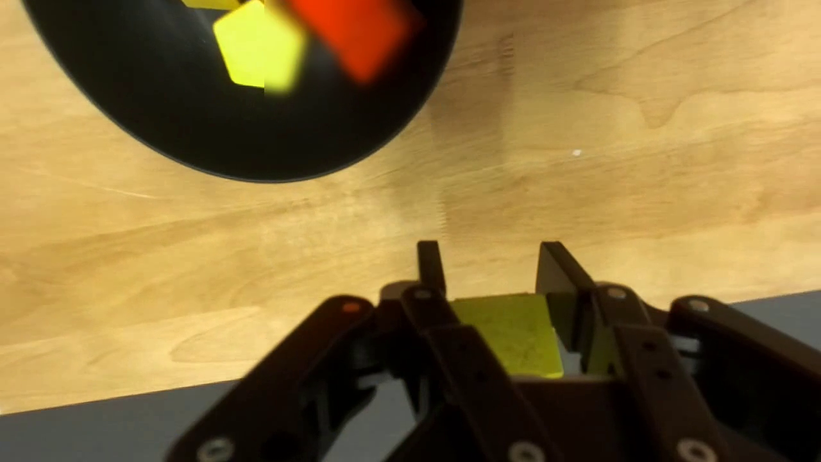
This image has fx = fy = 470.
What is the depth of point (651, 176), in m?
0.302
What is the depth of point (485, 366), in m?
0.090
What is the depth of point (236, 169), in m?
0.218
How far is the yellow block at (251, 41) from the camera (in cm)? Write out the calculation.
Physical span ≈ 4.3 cm
Edges: (215, 34), (303, 53)
Span in the image = sqrt((303 - 215)^2 + (53 - 34)^2) = 90 px
Depth = focal length * physical span / span in the image = 470 * 4.3 / 90 = 22.5 cm
